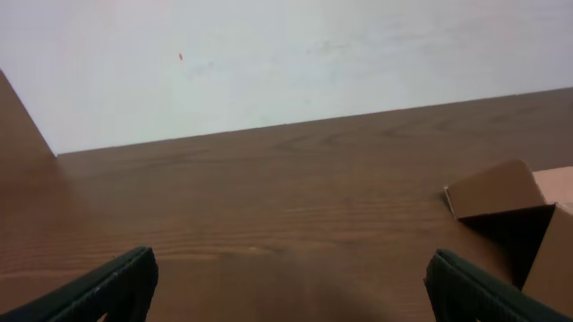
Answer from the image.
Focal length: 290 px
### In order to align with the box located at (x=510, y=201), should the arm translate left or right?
right

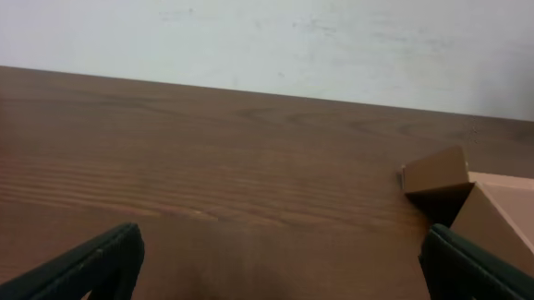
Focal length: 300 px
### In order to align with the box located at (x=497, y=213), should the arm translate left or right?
right

